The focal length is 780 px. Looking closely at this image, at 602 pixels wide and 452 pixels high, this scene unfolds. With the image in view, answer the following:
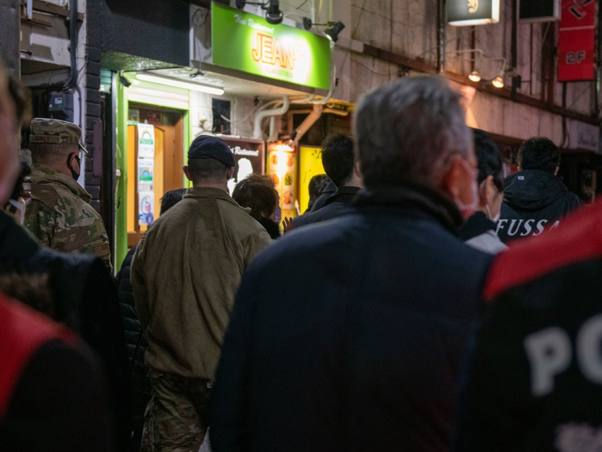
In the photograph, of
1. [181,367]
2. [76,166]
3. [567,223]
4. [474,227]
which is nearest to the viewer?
[567,223]

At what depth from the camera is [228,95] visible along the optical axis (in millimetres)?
11586

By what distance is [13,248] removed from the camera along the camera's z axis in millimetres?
1560

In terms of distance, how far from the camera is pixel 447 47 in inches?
644

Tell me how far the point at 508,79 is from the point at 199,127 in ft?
34.4

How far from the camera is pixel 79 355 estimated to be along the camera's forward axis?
1.07 metres

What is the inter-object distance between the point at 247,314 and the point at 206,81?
852cm

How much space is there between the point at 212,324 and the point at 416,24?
12.0 m

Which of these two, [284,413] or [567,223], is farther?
[284,413]

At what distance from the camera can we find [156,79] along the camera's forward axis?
9787mm

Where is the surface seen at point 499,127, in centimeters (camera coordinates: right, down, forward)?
(466, -232, 1836)

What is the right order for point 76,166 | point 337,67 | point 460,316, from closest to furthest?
point 460,316 → point 76,166 → point 337,67

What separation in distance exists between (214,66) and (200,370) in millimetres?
5686

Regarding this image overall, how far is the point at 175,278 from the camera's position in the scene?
4.44m

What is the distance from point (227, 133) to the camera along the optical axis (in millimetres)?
11524

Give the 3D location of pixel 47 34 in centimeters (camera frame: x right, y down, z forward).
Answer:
(-249, -187, 769)

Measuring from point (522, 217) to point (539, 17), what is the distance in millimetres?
12250

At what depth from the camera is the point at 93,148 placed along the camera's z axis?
804 centimetres

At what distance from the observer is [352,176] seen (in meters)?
5.11

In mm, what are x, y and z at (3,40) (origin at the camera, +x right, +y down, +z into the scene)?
(-2238, -1390, 5892)

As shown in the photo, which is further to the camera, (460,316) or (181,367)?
(181,367)

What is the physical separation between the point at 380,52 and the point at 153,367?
1030 cm

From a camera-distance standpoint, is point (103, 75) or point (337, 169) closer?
point (337, 169)
